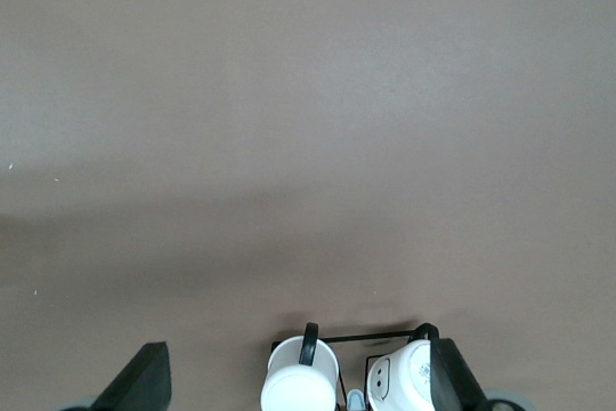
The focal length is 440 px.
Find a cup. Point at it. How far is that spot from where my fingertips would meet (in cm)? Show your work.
Where the fingertips would meet: at (301, 347), depth ≈ 16.4 cm
Cup: at (298, 393), depth ≈ 49.4 cm
Forward = object depth - fingertip depth = 49.4 - 16.4 = 33.0 cm
Right of the fingertips ≈ -2.5 cm
Down from the fingertips ≈ 17.2 cm
Distance = sqrt(forward^2 + right^2 + down^2) = sqrt(33.0^2 + (-2.5)^2 + 17.2^2) = 37.3 cm
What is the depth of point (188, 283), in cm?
63.0
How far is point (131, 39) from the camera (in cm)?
58.6
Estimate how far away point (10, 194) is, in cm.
61.4
